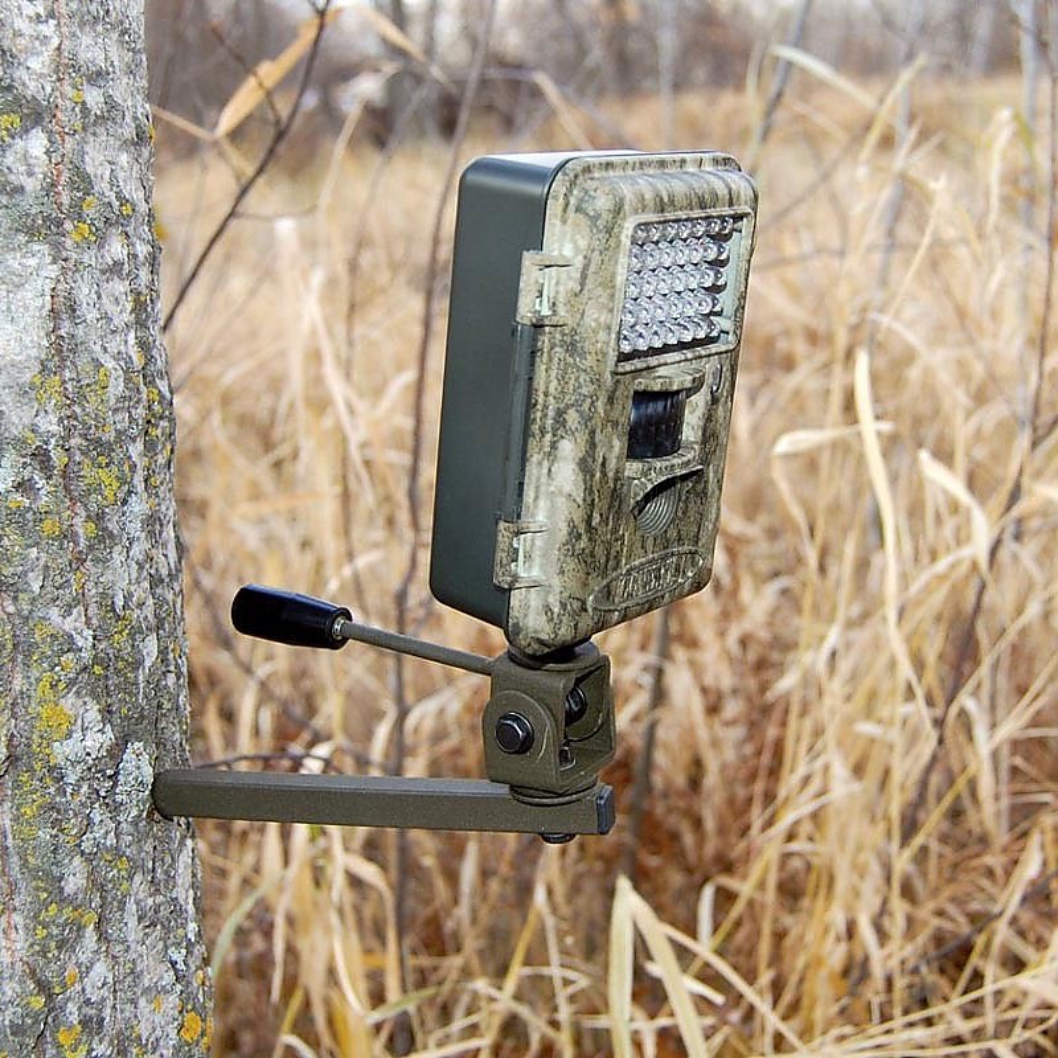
open gripper how much for the metal mounting arm in mm? Answer in JSON.
Answer:
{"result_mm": 14}
I need the width of the black rubber handle. [mm] Answer in JSON.
Answer:
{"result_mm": 15}
What is the real-world size of the black rubber handle at its longest in mm? Answer in JSON.
Answer:
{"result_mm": 36}
wondering how long the trail camera is
[mm] Answer in JSON.
Answer:
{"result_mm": 135}
